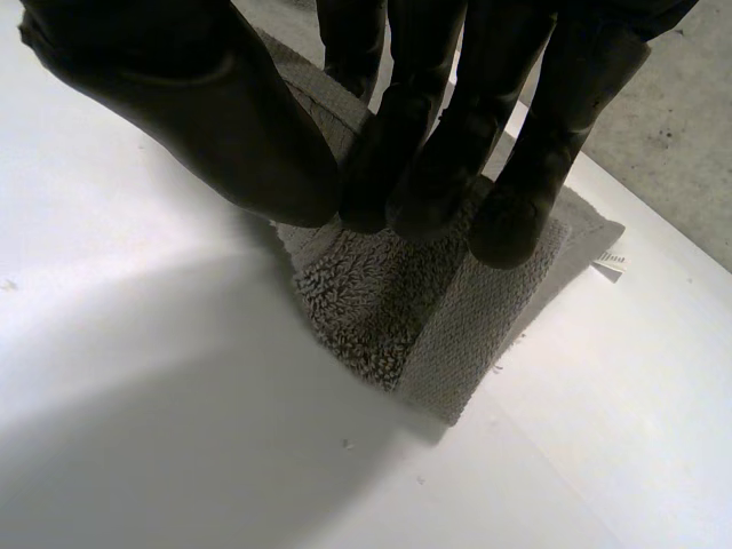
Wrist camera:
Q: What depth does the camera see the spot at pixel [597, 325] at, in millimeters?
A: About 259 mm.
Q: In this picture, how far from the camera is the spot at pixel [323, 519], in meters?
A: About 0.112 m.
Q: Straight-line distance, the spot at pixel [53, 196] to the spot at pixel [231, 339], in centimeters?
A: About 7.5 cm.
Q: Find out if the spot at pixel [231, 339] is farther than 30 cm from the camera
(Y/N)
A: N.
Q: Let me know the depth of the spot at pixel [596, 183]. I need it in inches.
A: About 20.7 in.
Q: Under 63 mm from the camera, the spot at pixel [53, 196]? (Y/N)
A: N.
